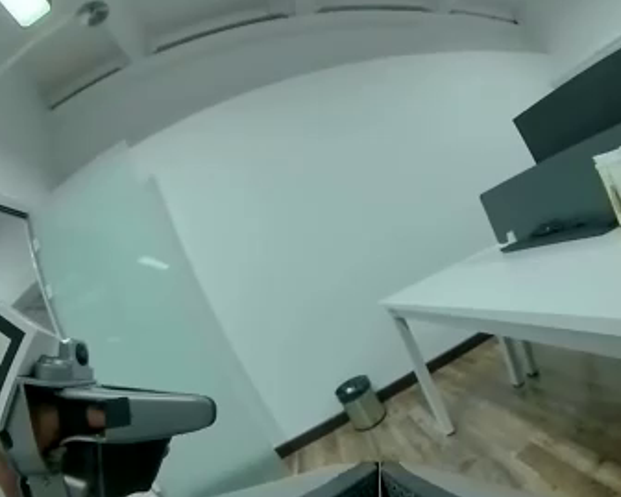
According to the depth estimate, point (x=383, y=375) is 1.81 meters from the camera.
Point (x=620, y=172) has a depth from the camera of 0.42 meters.
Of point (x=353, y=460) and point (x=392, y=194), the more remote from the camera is point (x=392, y=194).
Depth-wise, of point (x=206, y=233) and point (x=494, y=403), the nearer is point (x=494, y=403).
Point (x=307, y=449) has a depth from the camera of 1.66 meters.
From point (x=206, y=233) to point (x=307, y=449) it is 1.63 meters.
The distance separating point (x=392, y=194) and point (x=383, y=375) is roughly 1.33 meters.
